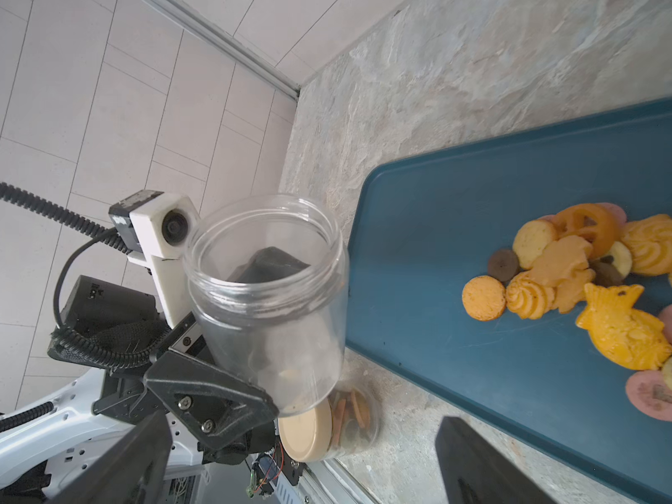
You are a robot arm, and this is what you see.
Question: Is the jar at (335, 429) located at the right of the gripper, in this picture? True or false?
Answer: True

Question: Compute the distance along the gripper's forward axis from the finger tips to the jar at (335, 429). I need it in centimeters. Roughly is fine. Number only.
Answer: 15

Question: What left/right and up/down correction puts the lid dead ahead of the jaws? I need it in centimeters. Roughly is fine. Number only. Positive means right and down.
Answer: (0, 22)

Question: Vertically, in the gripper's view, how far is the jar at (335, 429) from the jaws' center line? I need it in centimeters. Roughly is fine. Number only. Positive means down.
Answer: 22

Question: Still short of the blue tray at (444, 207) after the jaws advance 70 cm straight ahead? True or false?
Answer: False

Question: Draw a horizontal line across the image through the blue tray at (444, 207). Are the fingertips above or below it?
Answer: Below

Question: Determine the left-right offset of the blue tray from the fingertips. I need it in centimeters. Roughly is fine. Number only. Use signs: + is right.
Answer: 18

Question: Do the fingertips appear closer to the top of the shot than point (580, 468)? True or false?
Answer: True

